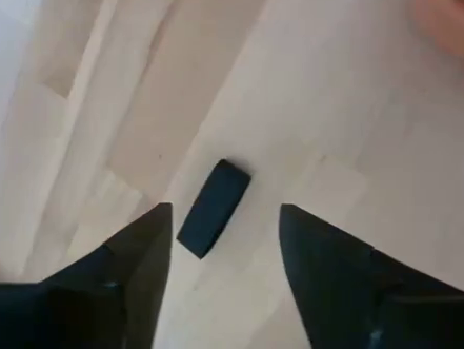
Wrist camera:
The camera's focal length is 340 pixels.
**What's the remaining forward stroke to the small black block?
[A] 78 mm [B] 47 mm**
[A] 78 mm

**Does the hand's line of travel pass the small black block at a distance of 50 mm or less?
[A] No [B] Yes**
[B] Yes

